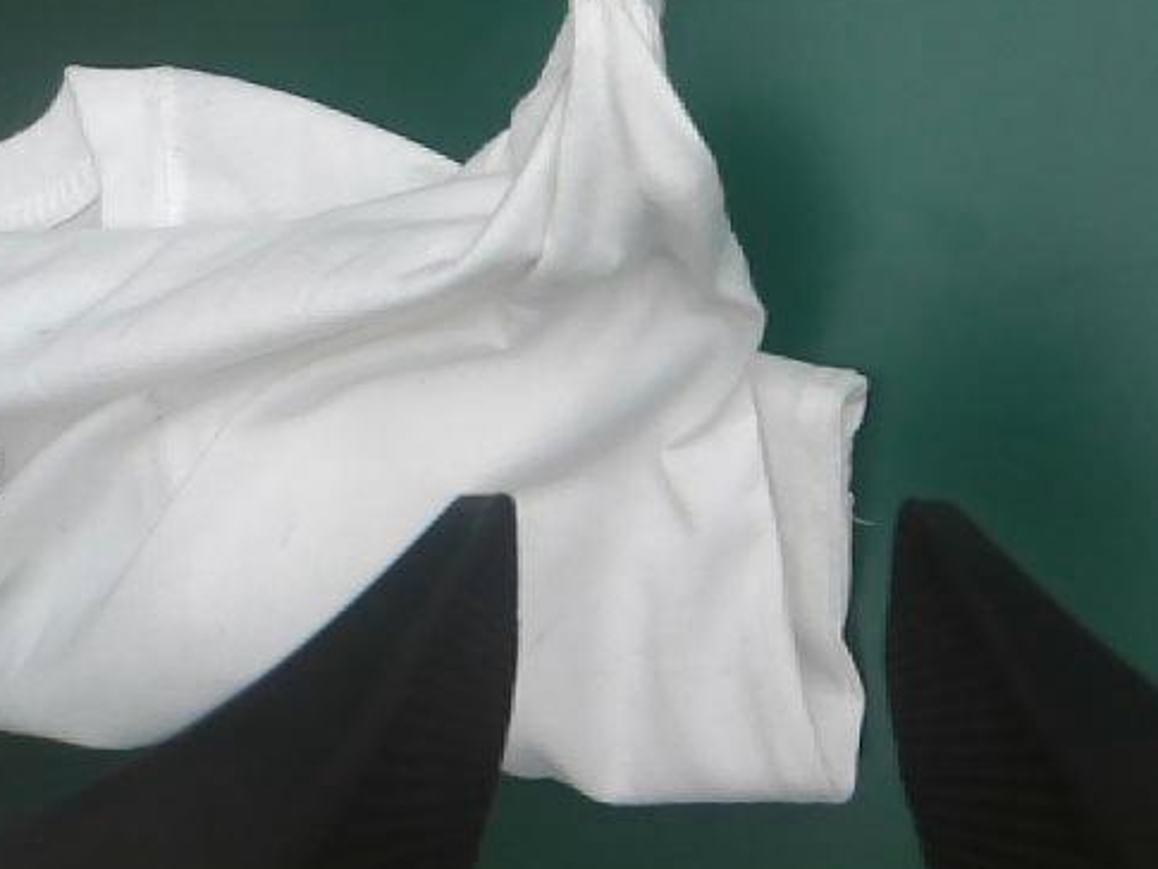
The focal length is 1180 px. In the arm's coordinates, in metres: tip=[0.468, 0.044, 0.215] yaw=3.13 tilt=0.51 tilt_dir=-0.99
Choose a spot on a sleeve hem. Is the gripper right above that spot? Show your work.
Sleeve hem: at (836, 473)
Spot straight below the gripper: (878, 460)
Offset right in the image: about -0.007 m
Offset up in the image: about -0.003 m
Image right, in the arm's axes = (cos(yaw), sin(yaw)) = (cos(3.13), sin(3.13)) = (-1.000, 0.012)
Image up, in the arm's axes = (-sin(yaw), cos(yaw)) = (-0.012, -1.000)
Move = offset right * image right + offset up * image up = -0.007 * (-1.000, 0.012) + (-0.003) * (-0.012, -1.000) = (0.007, 0.003) m
Target = tip + move = (0.468, 0.044) + (0.007, 0.003) = (0.475, 0.047) m
Distance to move = sqrt(0.007^2 + 0.003^2) = 0.008 m
Lined up (within 0.02 m)? 0.008 < 0.02, so yes
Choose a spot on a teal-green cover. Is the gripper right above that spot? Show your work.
Teal-green cover: at (1123, 113)
Spot straight below the gripper: (878, 460)
Offset right in the image: about 0.048 m
Offset up in the image: about 0.072 m
Image right, in the arm's axes = (cos(yaw), sin(yaw)) = (cos(3.13), sin(3.13)) = (-1.000, 0.012)
Image up, in the arm's axes = (-sin(yaw), cos(yaw)) = (-0.012, -1.000)
Move = offset right * image right + offset up * image up = 0.048 * (-1.000, 0.012) + 0.072 * (-0.012, -1.000) = (-0.049, -0.071) m
Target = tip + move = (0.468, 0.044) + (-0.049, -0.071) = (0.419, -0.027) m
Distance to move = sqrt((-0.049)^2 + (-0.071)^2) = 0.086 m
Lined up (within 0.02 m)? 0.086 >= 0.02, so no
